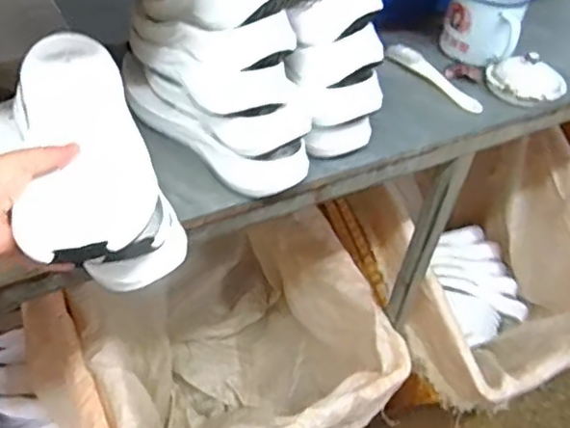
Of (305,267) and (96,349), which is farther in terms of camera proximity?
(305,267)

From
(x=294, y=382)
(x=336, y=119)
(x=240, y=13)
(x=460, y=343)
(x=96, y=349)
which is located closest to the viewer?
(x=240, y=13)

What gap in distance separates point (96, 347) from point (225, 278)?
43.3cm

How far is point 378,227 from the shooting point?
3.672 feet

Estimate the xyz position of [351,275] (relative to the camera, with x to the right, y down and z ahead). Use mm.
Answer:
(118, 108, 1071)

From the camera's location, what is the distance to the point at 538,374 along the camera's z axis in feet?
3.383

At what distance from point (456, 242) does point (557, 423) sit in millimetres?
542

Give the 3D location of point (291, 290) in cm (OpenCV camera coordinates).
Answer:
(1.2, 14.5, 115.1)

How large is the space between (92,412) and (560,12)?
0.935 metres

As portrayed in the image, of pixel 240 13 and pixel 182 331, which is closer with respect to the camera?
pixel 240 13

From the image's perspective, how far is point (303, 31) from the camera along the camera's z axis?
59.3 cm

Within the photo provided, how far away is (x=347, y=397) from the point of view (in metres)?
0.938

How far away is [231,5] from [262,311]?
90.7cm

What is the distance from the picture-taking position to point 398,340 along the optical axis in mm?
1013

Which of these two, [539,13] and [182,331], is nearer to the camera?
[539,13]

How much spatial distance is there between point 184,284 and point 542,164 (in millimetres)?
811

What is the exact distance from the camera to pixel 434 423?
143.4 centimetres

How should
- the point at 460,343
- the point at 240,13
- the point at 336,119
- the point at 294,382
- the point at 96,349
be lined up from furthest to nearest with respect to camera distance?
the point at 294,382 > the point at 460,343 > the point at 96,349 > the point at 336,119 > the point at 240,13

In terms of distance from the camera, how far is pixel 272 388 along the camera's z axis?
1.260 metres

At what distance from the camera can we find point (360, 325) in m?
1.057

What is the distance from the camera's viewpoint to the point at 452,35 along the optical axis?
2.704 feet

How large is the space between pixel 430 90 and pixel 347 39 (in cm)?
24.2

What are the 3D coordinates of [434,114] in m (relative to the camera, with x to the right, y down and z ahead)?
(0.186, -0.124, 0.757)
